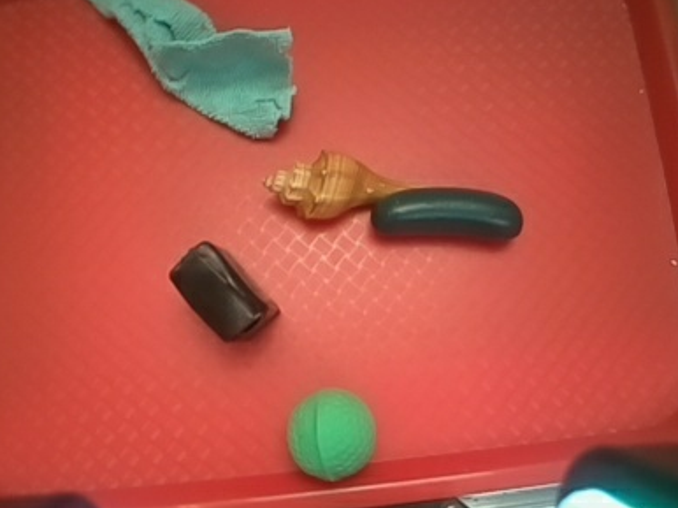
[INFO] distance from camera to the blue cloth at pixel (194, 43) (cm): 27.3
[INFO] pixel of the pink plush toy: pink plush toy not found
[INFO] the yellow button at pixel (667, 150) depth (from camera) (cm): not in view
